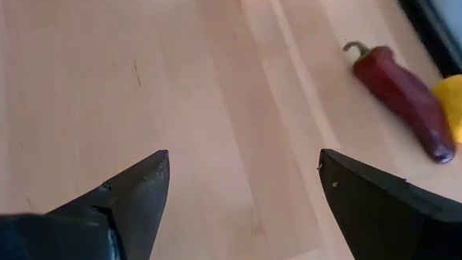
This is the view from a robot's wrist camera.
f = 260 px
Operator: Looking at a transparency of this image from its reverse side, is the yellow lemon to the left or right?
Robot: left
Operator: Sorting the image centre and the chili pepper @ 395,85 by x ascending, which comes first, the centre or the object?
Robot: the centre
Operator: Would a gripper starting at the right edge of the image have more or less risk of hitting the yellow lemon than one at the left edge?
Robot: more
